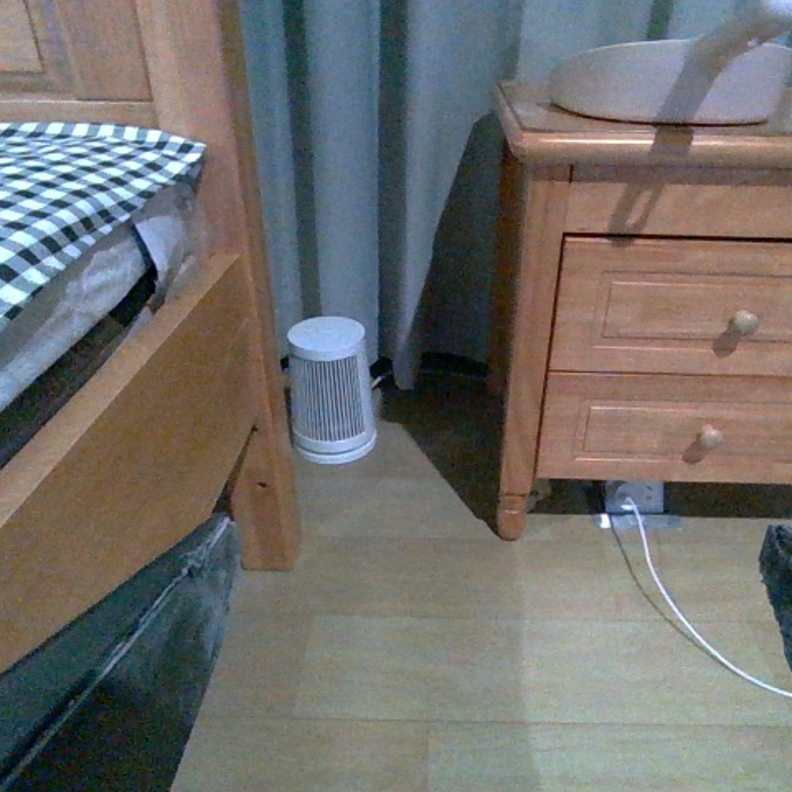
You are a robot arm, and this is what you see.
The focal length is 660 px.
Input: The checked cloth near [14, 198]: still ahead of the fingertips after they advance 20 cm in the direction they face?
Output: Yes
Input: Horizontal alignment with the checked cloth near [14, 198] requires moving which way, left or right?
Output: Left
